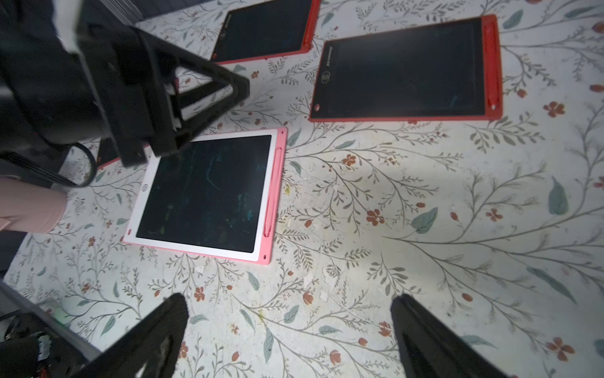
Looking at the picture, what's the actual width of the pink tablet? (Unit: cm)

18.8 centimeters

What's the distance to the pink tablet from the camera position? (Unit: cm)

34.0 centimeters

Which one is less deep in the scene, the table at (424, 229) or the stylus?

the table

